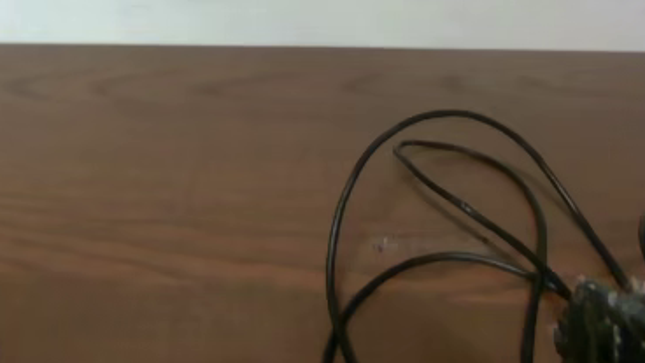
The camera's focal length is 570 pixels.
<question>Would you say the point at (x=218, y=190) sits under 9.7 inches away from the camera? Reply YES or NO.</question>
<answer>NO</answer>
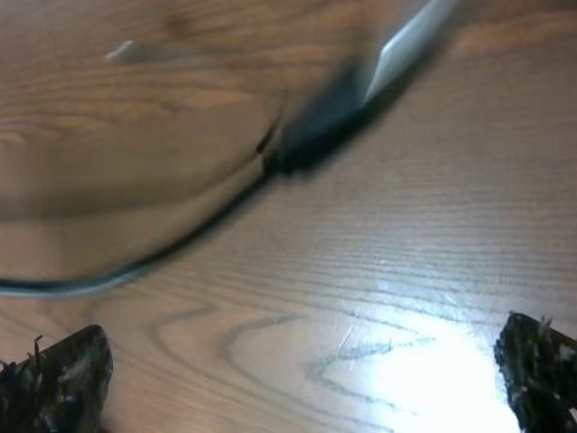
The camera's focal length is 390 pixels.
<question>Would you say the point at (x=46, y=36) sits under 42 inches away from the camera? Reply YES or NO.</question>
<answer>YES</answer>
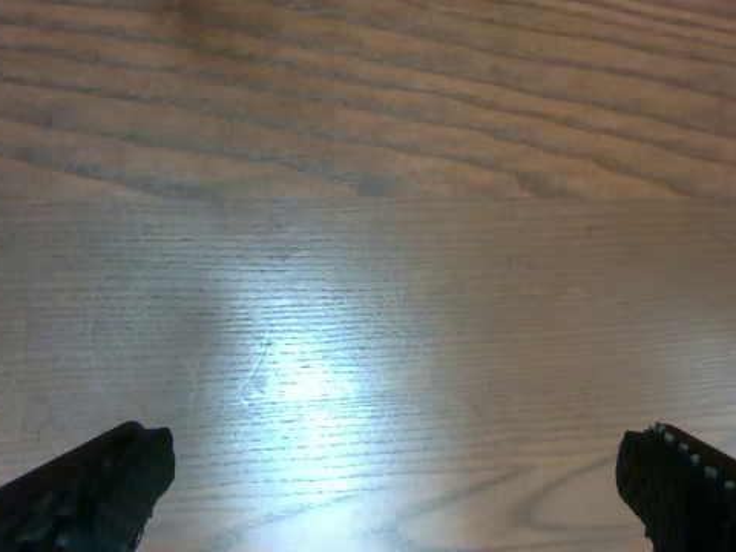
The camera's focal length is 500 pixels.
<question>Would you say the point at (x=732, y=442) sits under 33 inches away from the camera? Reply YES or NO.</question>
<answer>YES</answer>
